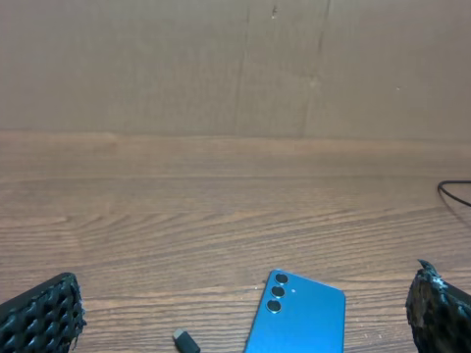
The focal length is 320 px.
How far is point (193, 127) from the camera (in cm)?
61.3
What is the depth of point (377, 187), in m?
0.51
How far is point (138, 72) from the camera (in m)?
0.55
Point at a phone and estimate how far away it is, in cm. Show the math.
Location: (300, 313)
Edges: (257, 310), (344, 310)
Size in pixels = 344 - 257 = 87 px
Actual size ~ 8.0 cm
Distance from the camera = focal length * actual size / size in pixels = 320 * 8.0 / 87 = 29.4 cm
